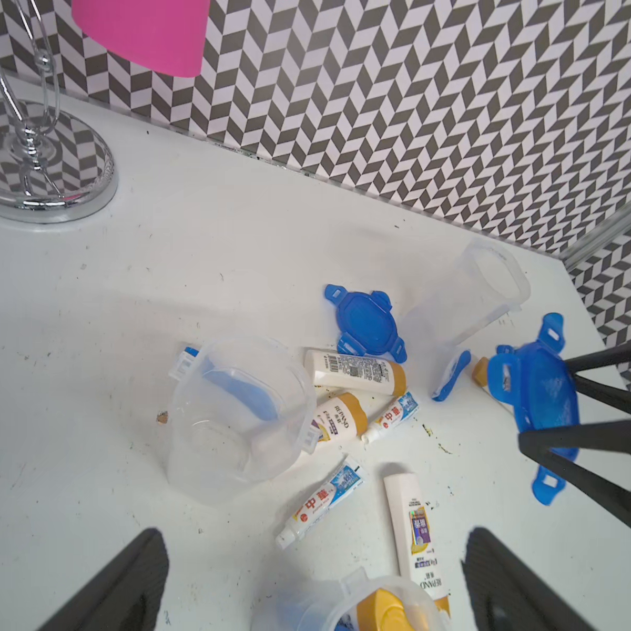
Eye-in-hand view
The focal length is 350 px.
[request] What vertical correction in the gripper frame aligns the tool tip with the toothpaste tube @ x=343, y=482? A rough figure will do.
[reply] down 18 centimetres
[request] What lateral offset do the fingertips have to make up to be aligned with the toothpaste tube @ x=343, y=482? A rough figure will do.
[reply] right 4 centimetres
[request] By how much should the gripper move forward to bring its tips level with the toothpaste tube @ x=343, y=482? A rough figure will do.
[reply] 18 centimetres
